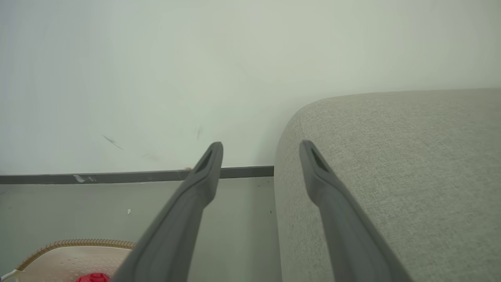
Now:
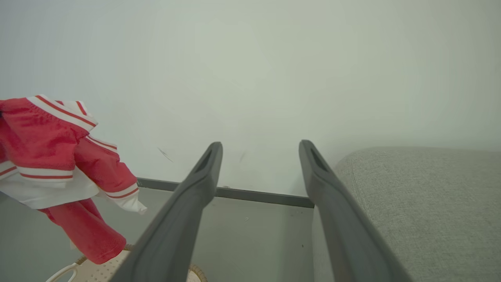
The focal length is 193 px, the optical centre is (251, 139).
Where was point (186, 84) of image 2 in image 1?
[119, 55]
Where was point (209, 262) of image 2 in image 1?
hidden
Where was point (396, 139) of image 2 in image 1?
[345, 94]
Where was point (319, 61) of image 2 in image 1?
[259, 16]
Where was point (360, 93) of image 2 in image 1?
[305, 49]
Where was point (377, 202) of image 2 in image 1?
[320, 146]
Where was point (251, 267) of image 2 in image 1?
[221, 242]
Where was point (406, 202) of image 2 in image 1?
[348, 141]
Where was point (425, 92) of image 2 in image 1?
[366, 42]
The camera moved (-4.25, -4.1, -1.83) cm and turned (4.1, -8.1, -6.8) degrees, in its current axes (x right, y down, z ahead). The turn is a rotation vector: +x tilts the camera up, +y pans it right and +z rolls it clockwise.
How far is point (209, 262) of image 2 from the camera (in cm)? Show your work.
Same point in image 1: hidden, so can't triangulate
Estimated depth ~ 49.9 cm
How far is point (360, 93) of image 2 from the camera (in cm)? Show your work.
Same point in image 1: (305, 49)
Lens distortion: small
With the camera's turn undone = (305, 49) rotated by (-4.1, 8.1, 6.8) degrees = (344, 70)
Disparity in y = 70 - 93 = -23 px
Pixels from centre = 70 - 139 = -69 px
Depth = (focal length * move down - pixels from centre * move ahead) / disparity = (193 * (-4.1) - (-69) * (-1.83)) / (-23) = (-791.3 - 126.27) / (-23) = -917.57 / (-23) = 39.9 cm
